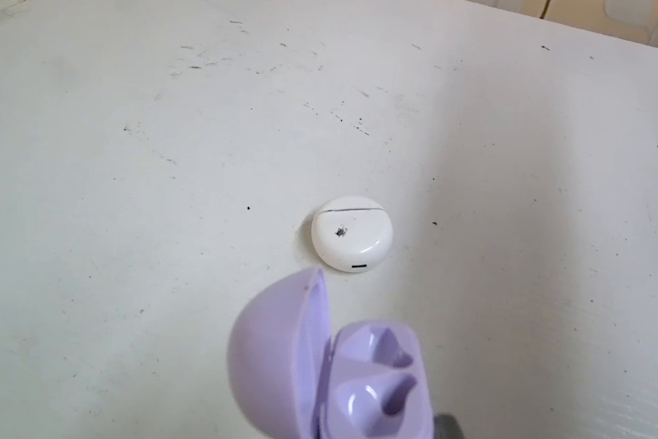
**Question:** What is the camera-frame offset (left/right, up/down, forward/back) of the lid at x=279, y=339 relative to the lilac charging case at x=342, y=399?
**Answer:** 0.012 m to the left, then 0.009 m up, then 0.004 m forward.

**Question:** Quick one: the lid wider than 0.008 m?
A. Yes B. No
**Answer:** A. Yes

